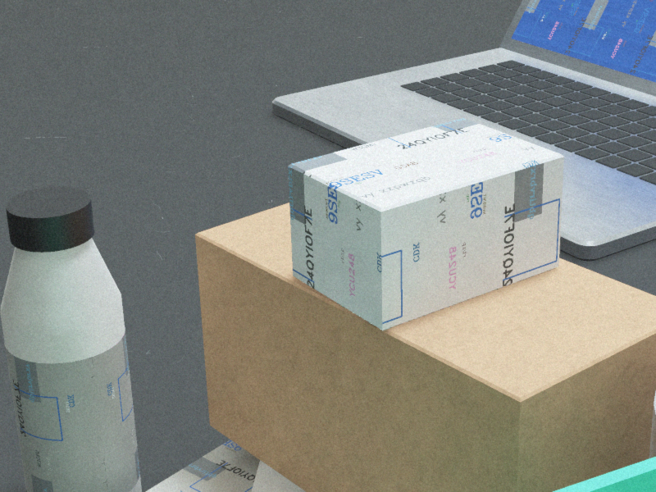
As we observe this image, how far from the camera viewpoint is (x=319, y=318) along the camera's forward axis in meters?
0.429

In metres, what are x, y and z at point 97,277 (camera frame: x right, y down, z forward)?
(-0.083, 0.011, 0.463)

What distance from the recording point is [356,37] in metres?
1.164

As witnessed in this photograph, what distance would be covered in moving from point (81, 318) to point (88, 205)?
40 mm

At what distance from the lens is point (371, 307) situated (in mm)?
403

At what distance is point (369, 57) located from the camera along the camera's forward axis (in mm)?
1100

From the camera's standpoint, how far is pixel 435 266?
405 millimetres

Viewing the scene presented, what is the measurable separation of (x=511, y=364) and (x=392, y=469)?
6.5 cm

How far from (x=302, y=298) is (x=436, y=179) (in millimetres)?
64

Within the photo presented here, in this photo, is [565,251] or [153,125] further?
[153,125]

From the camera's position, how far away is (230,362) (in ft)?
1.590

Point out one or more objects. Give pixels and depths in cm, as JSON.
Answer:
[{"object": "bottle", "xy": [66, 349], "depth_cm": 45.8}]

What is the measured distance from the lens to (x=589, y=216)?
2.422 feet

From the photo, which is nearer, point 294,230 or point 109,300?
point 294,230

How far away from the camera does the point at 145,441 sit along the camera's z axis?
1.825 feet

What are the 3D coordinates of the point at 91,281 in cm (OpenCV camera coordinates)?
(-8.5, 1.3, 46.0)

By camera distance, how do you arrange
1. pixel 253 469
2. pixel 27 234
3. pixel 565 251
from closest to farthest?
pixel 27 234 < pixel 253 469 < pixel 565 251

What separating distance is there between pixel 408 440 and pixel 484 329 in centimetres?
4.3
